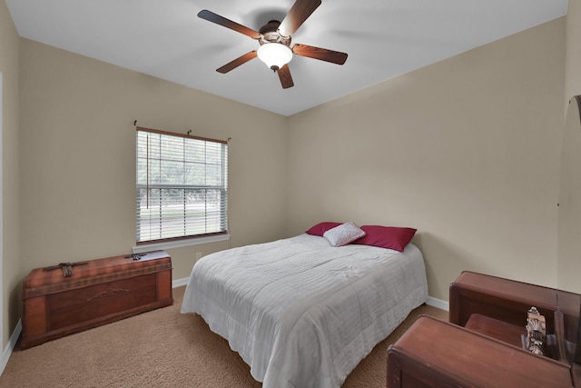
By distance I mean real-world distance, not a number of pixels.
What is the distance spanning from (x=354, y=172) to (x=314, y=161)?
78cm

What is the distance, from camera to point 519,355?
0.83 m

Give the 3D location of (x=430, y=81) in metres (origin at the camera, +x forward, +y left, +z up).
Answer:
(2.65, -1.57, 1.26)

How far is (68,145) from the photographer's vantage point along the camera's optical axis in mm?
2404

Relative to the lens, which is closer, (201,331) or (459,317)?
(459,317)

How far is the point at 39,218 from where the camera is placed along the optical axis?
7.45 ft

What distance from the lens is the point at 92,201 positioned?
254cm

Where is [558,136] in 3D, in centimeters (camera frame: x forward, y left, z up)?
(196, -222, 47)

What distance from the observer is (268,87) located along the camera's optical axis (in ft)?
10.4

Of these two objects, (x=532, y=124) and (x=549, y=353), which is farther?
(x=532, y=124)

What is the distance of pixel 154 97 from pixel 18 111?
3.88 ft

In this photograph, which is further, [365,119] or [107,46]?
[365,119]

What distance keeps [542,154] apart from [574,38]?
87cm

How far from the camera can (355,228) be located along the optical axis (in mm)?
2973

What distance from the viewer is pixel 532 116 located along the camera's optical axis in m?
2.07

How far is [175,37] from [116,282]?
237cm

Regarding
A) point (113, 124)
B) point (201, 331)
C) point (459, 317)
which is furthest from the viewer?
point (113, 124)

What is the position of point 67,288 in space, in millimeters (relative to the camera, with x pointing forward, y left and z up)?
(2049, 1923, -815)

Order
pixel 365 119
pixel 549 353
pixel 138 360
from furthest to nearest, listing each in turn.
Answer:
pixel 365 119 > pixel 138 360 > pixel 549 353

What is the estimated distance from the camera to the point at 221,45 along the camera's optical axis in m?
2.27

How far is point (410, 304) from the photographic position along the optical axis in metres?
2.30

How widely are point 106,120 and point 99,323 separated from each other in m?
2.06

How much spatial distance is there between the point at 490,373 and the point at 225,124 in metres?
3.61
